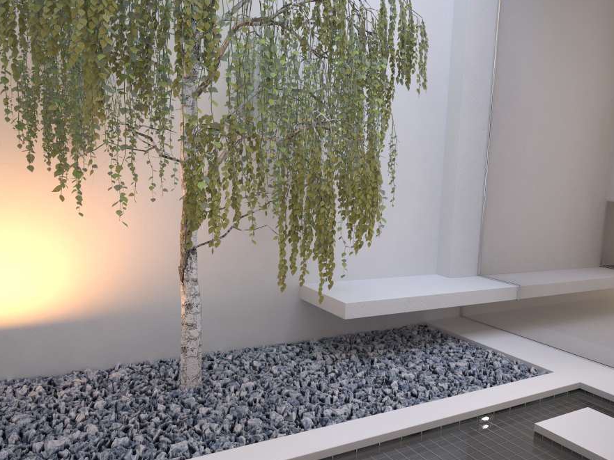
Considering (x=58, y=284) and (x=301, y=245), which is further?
(x=58, y=284)

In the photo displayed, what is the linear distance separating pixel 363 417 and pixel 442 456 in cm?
54

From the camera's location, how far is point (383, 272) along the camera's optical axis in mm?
4515

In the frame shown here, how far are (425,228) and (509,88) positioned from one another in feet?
4.12

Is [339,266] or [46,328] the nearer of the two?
[46,328]

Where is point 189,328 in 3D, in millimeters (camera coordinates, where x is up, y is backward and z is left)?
(-529, -3392, 594)

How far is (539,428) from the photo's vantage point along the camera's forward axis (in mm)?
2609

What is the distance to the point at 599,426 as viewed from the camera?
101 inches

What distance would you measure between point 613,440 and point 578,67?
8.16 ft

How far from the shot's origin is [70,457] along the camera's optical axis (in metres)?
2.70

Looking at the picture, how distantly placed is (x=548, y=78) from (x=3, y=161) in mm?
3249

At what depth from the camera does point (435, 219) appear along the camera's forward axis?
4.66m

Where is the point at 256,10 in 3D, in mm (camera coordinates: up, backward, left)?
(1355, -3958, 309)

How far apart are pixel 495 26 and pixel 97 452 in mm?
3798

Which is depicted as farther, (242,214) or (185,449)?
(242,214)

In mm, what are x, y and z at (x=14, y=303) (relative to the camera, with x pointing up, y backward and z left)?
(-401, -3635, 1485)

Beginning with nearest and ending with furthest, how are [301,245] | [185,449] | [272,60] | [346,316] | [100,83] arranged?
[100,83], [272,60], [185,449], [301,245], [346,316]

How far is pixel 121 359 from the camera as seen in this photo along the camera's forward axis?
12.7ft

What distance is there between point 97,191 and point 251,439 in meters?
1.76

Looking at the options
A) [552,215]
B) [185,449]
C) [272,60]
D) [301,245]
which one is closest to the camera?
[272,60]

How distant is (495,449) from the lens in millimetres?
2499

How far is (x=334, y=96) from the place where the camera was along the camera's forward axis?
153 inches

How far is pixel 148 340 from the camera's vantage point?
3.91 meters
